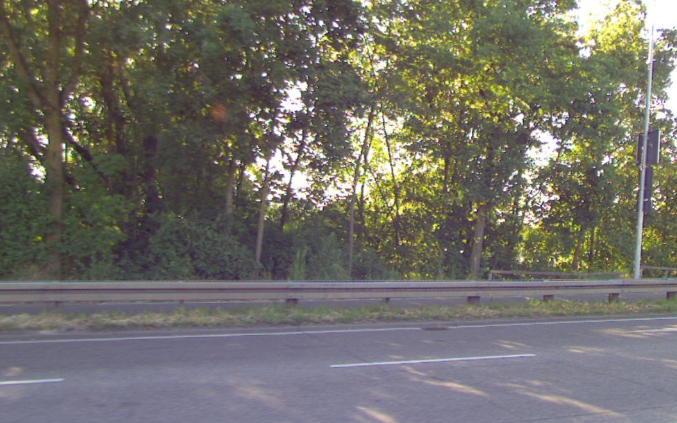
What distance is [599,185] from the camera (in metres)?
18.9

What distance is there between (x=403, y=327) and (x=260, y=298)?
12.9 feet

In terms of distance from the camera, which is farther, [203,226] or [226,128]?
[203,226]

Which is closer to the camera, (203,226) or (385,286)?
(385,286)

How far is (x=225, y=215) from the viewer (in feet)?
49.9

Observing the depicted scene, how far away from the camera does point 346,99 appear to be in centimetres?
1303

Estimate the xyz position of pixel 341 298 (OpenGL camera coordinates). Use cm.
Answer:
(8, -191, -1427)

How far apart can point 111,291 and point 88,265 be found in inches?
138

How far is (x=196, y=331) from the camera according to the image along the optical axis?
10.6 m

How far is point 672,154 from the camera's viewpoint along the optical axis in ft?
76.1

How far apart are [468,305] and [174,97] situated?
22.7ft

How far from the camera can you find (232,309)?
460 inches

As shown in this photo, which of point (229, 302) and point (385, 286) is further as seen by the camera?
point (229, 302)

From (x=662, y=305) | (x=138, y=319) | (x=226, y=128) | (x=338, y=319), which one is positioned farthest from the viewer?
(x=662, y=305)

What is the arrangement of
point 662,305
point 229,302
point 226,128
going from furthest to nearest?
point 662,305 → point 229,302 → point 226,128

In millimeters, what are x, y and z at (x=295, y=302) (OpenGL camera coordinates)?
(-806, -1669, -12085)

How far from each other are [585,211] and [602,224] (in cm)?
129

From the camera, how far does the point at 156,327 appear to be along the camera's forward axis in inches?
415

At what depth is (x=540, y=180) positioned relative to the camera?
737 inches

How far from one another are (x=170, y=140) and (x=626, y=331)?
10.1m

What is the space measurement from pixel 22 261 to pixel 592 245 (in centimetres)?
2046

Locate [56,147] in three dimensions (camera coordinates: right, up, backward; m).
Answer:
(-5.95, 1.29, -14.06)

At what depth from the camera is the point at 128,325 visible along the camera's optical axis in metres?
10.5
